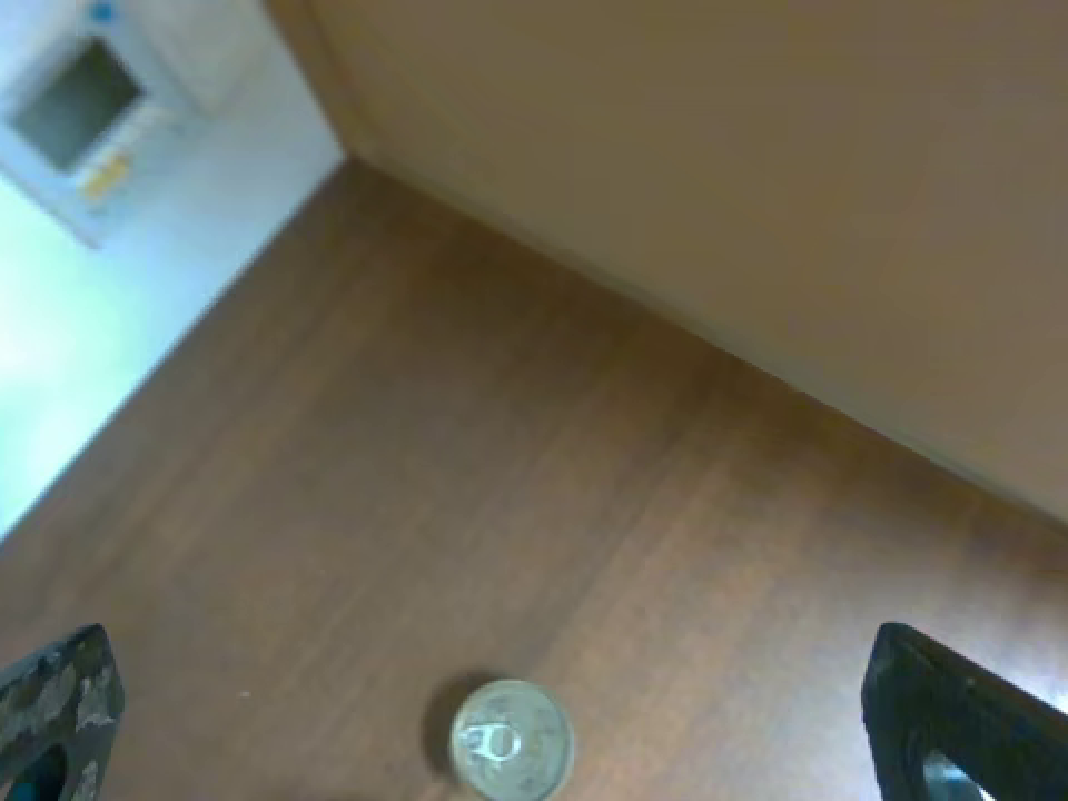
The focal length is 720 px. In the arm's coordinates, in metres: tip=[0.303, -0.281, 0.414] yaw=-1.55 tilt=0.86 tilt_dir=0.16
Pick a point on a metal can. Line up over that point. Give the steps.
Metal can: pixel (510, 735)
Where the gripper would land: (595, 711)
Error right in the image: about -0.052 m
Error up in the image: about -0.015 m
Image right, in the arm's axes = (cos(yaw), sin(yaw)) = (cos(-1.55), sin(-1.55)) = (0.021, -1.000)
Image up, in the arm's axes = (-sin(yaw), cos(yaw)) = (1.000, 0.021)
Move = error right * image right + error up * image up = -0.052 * (0.021, -1.000) + (-0.015) * (1.000, 0.021) = (-0.016, 0.052) m
Target = tip + move = (0.303, -0.281) + (-0.016, 0.052) = (0.287, -0.229) m
Distance to move = sqrt((-0.016)^2 + 0.052^2) = 0.054 m
Lined up to begin with (within 0.02 m)? 0.054 >= 0.02, so no
